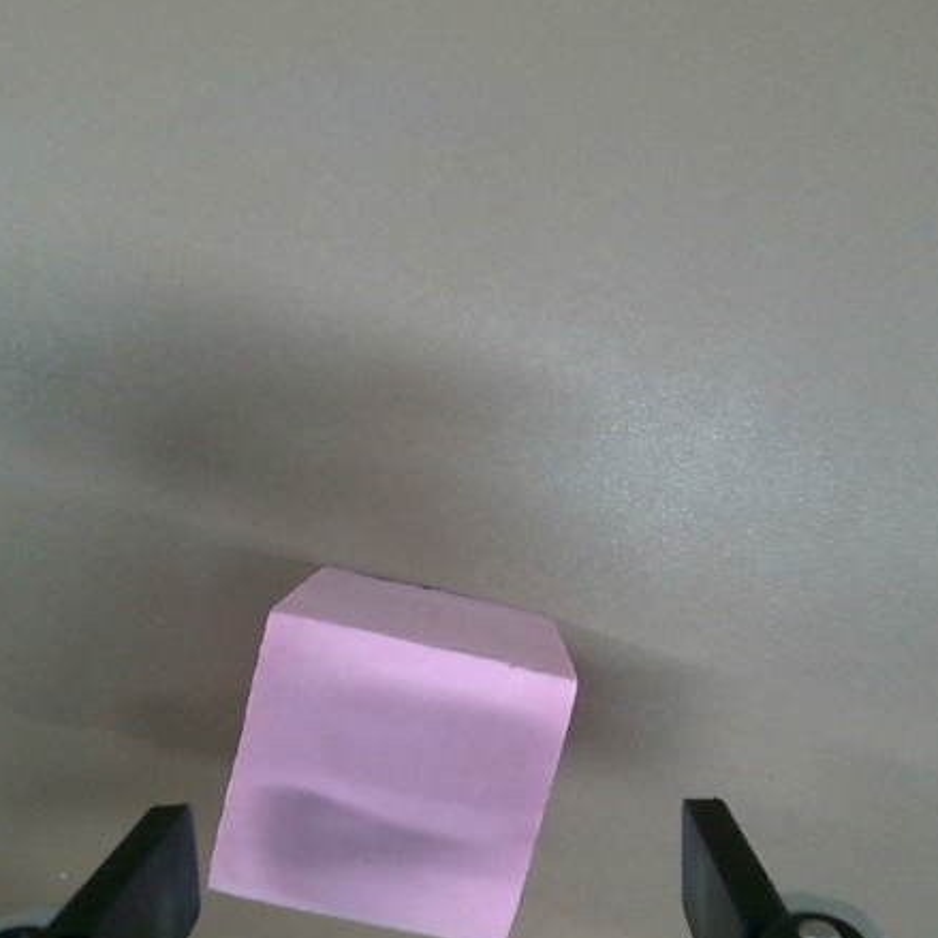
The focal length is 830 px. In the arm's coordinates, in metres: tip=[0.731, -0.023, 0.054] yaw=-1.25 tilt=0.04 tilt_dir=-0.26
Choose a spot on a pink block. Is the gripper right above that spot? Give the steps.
Pink block: pixel (409, 712)
Spot straight below the gripper: (442, 806)
Error right in the image ≈ -0.007 m
Error up in the image ≈ 0.020 m
Image right, in the arm's axes = (cos(yaw), sin(yaw)) = (cos(-1.25), sin(-1.25)) = (0.315, -0.949)
Image up, in the arm's axes = (-sin(yaw), cos(yaw)) = (0.949, 0.315)
Move = error right × image right + error up × image up = -0.007 × (0.315, -0.949) + 0.020 × (0.949, 0.315) = (0.017, 0.013) m
Target = tip + move = (0.731, -0.023) + (0.017, 0.013) = (0.748, -0.010) m
Length of the move = √(0.017² + 0.013²) = 0.021 m
Lined up (within 0.02 m)? 0.021 ≥ 0.02, so no
